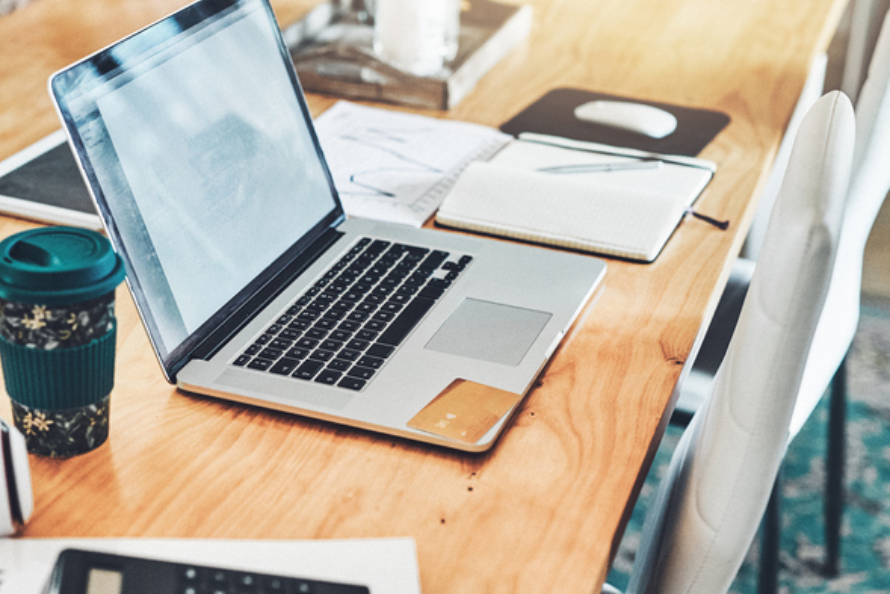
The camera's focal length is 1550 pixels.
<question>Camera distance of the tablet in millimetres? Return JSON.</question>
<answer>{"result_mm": 1404}</answer>
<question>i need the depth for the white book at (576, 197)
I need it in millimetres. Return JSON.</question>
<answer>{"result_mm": 1363}</answer>
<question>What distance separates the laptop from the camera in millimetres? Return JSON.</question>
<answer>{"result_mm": 1246}</answer>
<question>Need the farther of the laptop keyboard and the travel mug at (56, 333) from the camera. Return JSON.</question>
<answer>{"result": "laptop keyboard"}</answer>
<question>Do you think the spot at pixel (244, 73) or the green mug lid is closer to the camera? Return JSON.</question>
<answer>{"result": "green mug lid"}</answer>
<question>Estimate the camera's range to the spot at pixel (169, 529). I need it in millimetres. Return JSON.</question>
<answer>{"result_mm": 986}</answer>
